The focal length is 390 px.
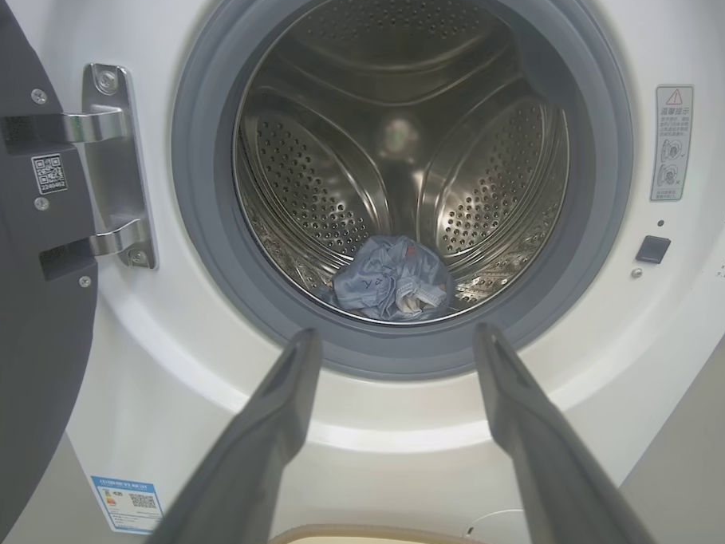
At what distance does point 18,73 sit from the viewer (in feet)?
0.692

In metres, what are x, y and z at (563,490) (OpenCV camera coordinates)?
(0.031, 0.034, 0.055)

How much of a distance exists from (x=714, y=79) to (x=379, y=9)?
1.405ft

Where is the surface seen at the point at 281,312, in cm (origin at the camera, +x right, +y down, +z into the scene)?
(-6.8, 3.6, 34.6)

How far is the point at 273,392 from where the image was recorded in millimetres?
84

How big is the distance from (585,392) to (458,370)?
0.405ft

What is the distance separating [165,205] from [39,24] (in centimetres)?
12.1

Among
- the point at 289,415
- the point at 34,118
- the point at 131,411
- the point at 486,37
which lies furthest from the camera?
the point at 486,37

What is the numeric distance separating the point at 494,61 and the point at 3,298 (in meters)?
0.592

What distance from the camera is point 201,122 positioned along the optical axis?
275mm

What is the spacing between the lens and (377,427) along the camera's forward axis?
0.389 metres

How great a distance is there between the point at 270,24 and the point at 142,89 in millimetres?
95

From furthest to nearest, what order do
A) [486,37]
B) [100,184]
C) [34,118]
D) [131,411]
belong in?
[486,37] → [131,411] → [100,184] → [34,118]

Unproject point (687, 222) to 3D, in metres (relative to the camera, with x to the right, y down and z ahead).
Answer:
(0.255, -0.040, 0.275)

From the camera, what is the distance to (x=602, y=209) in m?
0.277

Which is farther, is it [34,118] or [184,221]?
[184,221]

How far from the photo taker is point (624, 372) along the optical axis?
0.322 m

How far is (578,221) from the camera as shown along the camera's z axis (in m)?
0.293

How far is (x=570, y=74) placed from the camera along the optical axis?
24.2cm

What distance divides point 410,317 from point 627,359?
0.215 m

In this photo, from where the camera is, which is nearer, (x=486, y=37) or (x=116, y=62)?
(x=116, y=62)

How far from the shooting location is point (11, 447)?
0.803 feet

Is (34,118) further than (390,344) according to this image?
No
